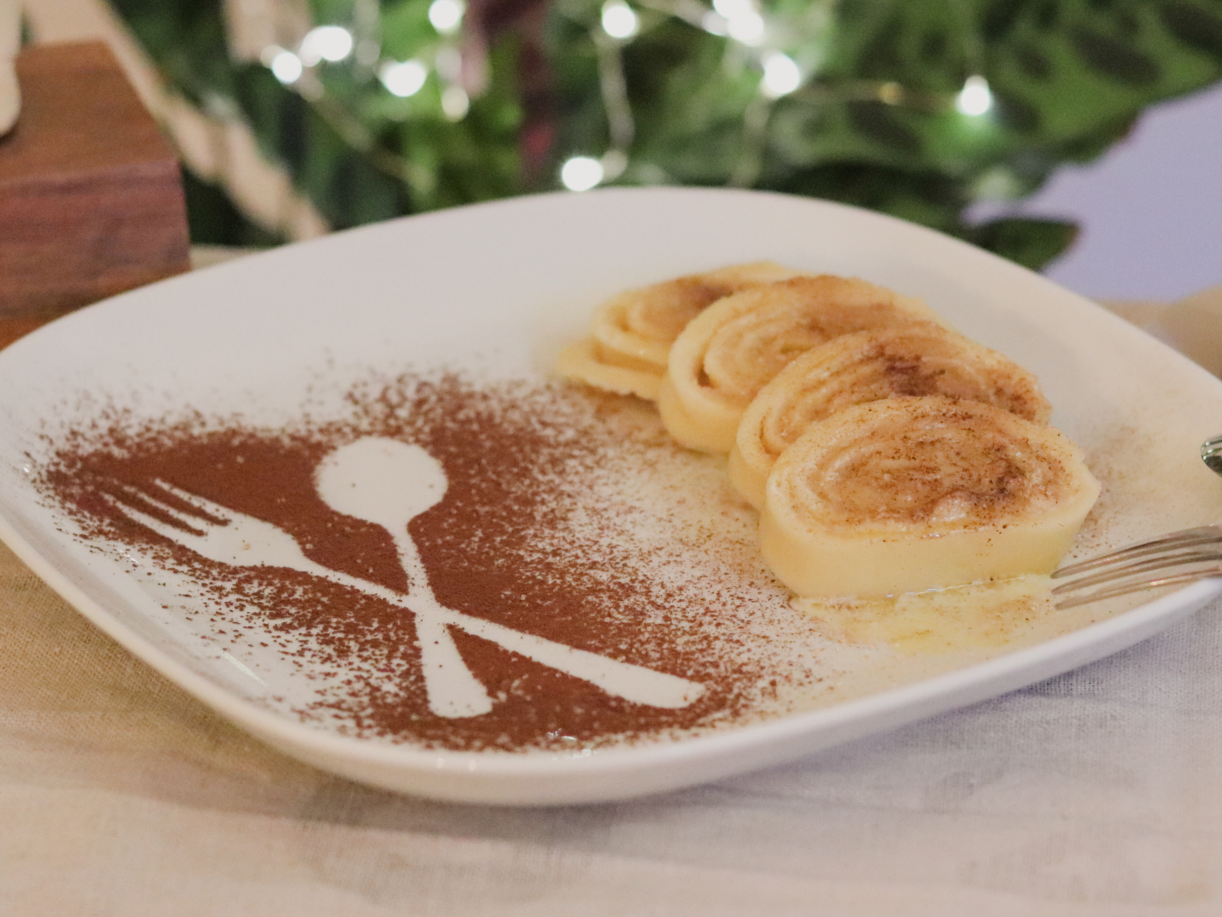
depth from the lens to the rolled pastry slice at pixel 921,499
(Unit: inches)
approx. 15.8 inches

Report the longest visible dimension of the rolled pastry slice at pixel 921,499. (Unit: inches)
approx. 2.7 inches

